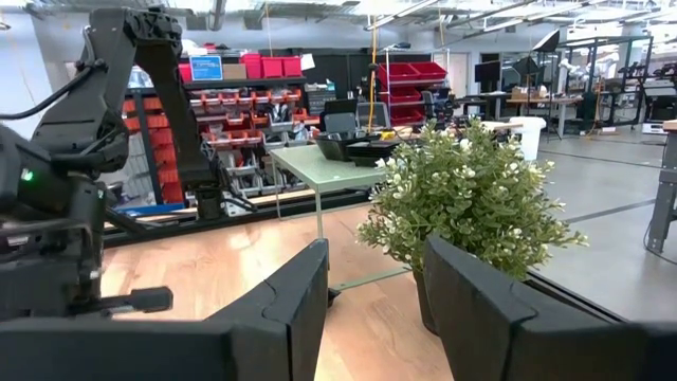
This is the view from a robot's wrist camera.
In this picture, how far from the camera is the surface at 479,68 (metres)? A rough figure will do. Use a full sentence.
Measured from the camera, the surface at 479,68 is 4.8 m away.
What distance separates the surface at 602,236 from the camera (metres)? A rough figure will do. Use a full sentence.
The estimated depth of the surface at 602,236 from the camera is 2.4 m.
Compute the depth of the surface at 632,195 in camera coordinates. [metres] A rough figure will do. Use a full sentence.
The image puts the surface at 632,195 at a depth of 3.2 m.
ok so the surface at 267,96 and the surface at 567,161, which one is further away from the camera in this shot
Use a full sentence.
Between the surface at 567,161 and the surface at 267,96, the one that lies farther from the camera is the surface at 567,161.
